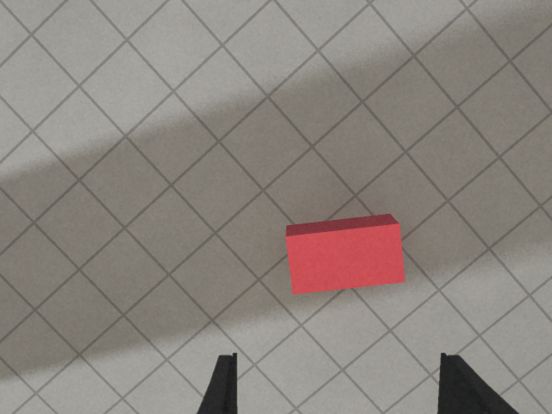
So how far away from us is the block at x=345, y=254 in this picture? Tell me briefly.
Answer:
It's roughly 228 mm from the lens.
In this picture, how far from the camera is the surface at x=143, y=366? Tell me briefly.
Answer:
I'd estimate 264 mm.
Tell me how far into the scene the surface at x=545, y=335 sits, measured from the camera. Tell me briefly.
Answer:
I'd say 255 mm.
